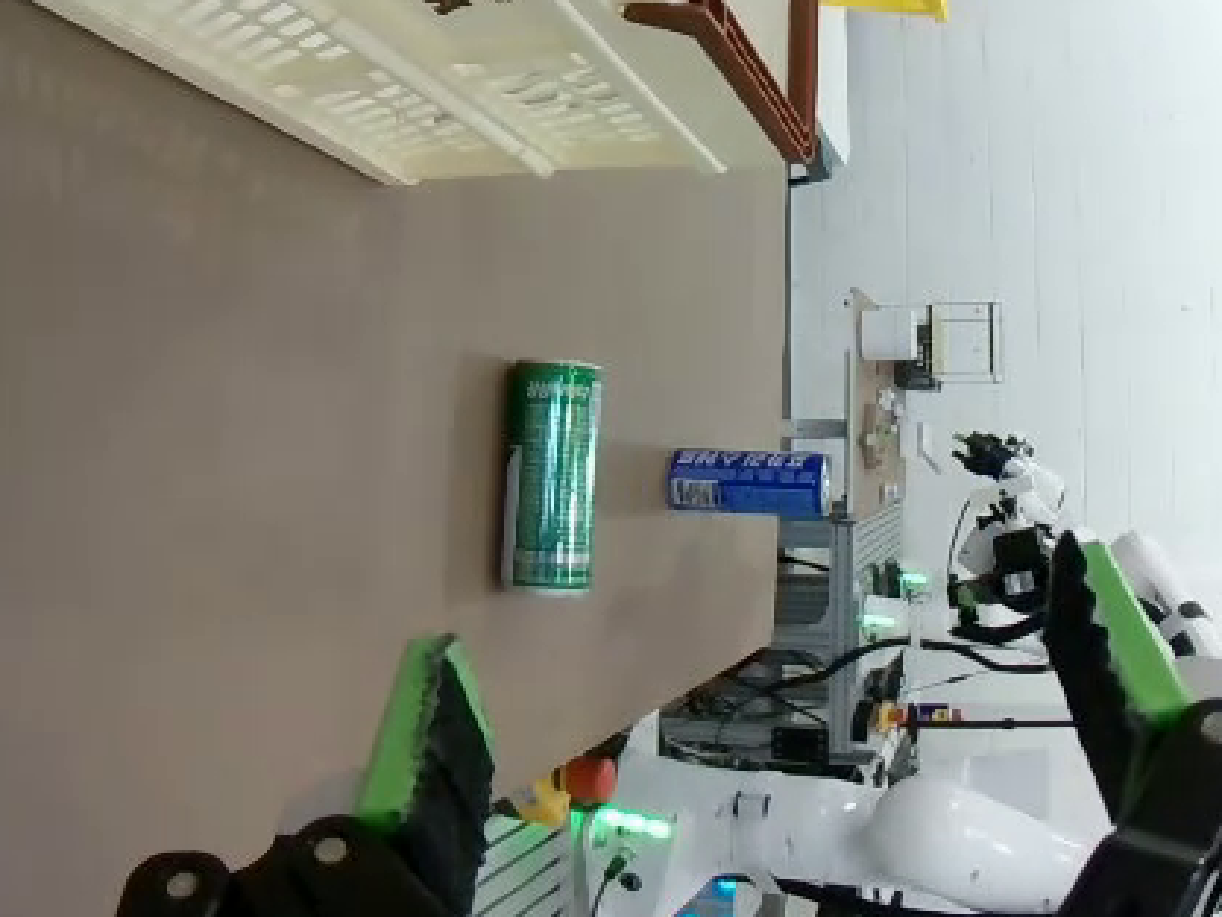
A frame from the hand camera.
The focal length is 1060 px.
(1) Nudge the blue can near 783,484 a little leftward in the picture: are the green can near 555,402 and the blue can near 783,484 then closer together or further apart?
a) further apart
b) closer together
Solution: b
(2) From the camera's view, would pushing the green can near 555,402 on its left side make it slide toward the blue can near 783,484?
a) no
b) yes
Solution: b
